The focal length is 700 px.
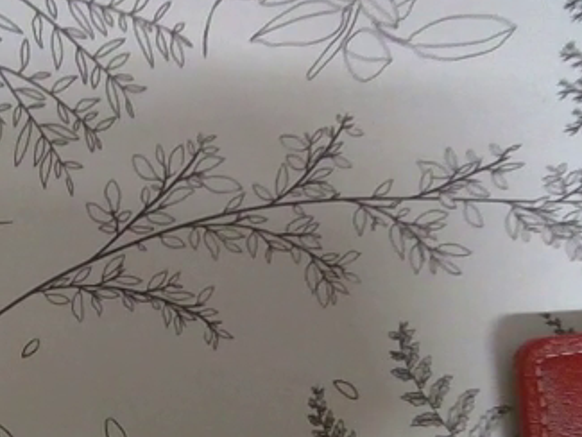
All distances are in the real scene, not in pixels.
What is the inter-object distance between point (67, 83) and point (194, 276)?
0.043 metres

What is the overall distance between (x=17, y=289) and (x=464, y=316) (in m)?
0.083

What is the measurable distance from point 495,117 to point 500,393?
5.2 cm

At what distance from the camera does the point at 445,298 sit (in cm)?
13.6

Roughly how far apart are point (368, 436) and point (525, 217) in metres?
0.051

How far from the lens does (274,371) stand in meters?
0.128

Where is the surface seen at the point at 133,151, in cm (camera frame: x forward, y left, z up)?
(12.7, 2.9, 1.2)

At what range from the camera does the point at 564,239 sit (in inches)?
5.56

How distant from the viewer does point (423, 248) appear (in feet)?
0.445

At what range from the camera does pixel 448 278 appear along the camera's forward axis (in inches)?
5.36

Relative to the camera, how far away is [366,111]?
136 millimetres

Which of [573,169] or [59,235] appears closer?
[59,235]

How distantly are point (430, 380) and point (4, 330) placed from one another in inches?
3.12

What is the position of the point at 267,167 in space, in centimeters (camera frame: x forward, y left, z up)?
(13.1, 0.5, 0.9)

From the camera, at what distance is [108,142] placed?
126 millimetres

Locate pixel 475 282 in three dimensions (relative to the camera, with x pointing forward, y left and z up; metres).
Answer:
(0.137, -0.034, -0.012)

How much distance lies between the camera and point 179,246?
127 millimetres

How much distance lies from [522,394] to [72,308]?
0.086 metres

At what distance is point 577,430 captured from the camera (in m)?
0.138
